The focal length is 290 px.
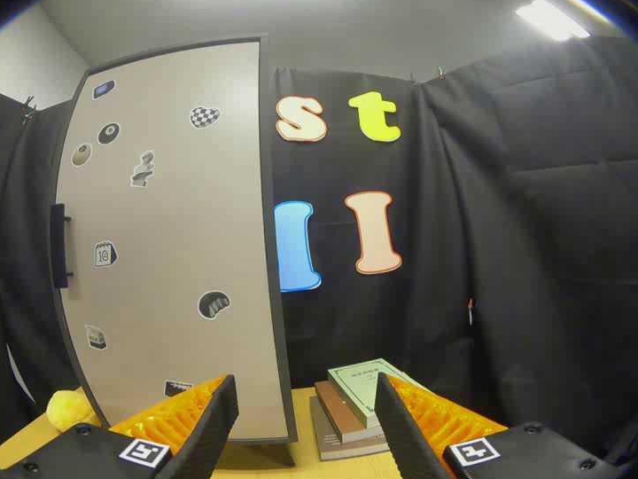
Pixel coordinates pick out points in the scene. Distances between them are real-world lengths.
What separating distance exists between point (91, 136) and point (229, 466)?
761mm

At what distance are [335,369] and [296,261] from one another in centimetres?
45.5

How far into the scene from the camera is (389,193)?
1075mm

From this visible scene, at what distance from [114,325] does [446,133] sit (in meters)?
1.116

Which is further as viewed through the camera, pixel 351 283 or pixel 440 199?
pixel 351 283

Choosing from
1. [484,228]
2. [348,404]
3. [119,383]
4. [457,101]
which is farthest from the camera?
[457,101]

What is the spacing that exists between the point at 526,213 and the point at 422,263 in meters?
0.392

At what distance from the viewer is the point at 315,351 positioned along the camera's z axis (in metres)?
1.009

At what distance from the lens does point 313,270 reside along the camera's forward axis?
102.6 cm

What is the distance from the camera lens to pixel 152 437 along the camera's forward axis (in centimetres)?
6.3

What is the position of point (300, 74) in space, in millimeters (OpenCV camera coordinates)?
(-72, -859, 1095)

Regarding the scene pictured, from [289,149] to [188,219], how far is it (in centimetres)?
81.1

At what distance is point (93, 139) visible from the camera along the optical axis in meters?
0.336

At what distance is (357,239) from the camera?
106.7 centimetres

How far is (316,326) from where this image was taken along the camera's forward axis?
3.331 ft

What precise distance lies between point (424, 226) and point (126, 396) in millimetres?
961

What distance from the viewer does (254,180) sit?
37.9 cm

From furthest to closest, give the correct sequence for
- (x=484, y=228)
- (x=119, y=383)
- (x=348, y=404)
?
1. (x=484, y=228)
2. (x=348, y=404)
3. (x=119, y=383)

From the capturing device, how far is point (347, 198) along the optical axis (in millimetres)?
1077

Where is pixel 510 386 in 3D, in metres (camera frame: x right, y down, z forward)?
(0.543, 0.439, 0.549)

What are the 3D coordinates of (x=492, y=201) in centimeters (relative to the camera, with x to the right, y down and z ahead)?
(50.3, -13.5, 71.0)

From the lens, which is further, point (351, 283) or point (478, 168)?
point (351, 283)
